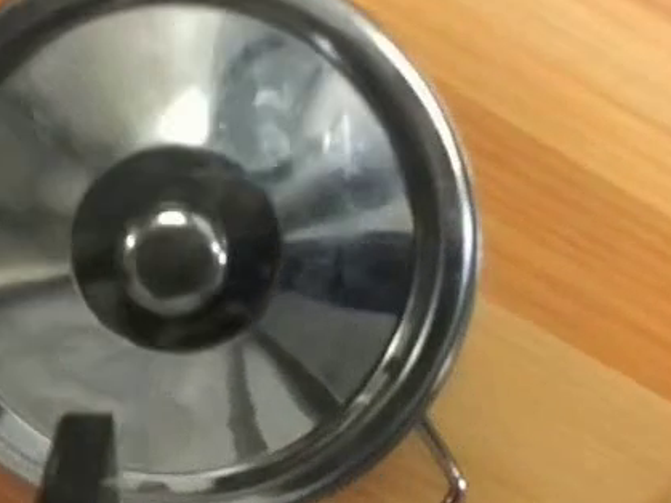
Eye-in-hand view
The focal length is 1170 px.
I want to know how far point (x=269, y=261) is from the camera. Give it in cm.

21.0

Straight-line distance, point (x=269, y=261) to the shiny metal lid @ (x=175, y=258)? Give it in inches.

0.7

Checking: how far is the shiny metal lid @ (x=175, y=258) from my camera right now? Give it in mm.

209

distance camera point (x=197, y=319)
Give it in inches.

8.3

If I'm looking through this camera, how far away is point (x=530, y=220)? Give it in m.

0.241

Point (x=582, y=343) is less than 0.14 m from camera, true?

No

